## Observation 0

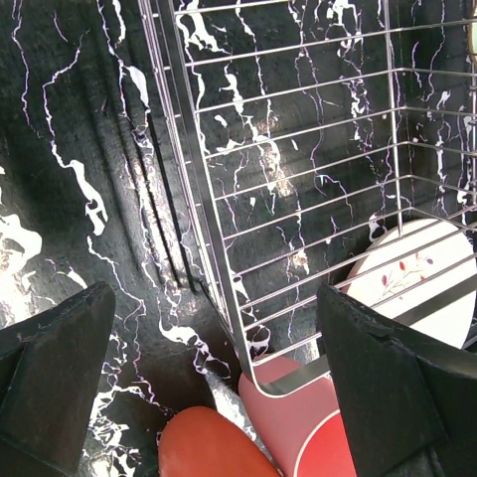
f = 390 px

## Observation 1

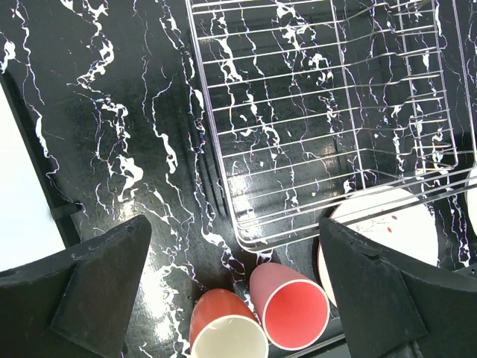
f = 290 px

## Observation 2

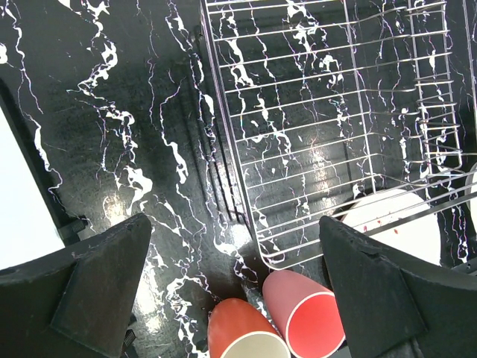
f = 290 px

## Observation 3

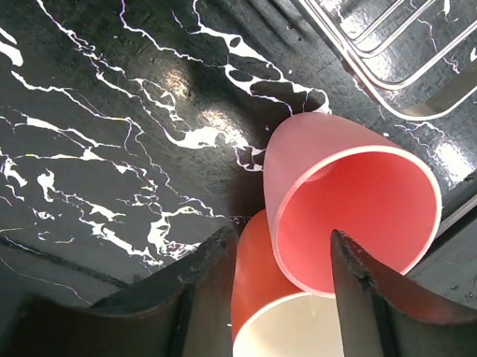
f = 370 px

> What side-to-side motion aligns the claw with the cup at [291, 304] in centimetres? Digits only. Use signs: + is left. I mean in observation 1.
-6.7
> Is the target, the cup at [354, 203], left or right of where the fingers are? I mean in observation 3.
right
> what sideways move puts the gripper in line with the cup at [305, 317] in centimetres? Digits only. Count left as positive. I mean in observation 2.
-8.6
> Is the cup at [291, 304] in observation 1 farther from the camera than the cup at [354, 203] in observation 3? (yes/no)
Yes.
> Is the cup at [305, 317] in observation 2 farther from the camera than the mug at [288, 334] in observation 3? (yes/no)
Yes.
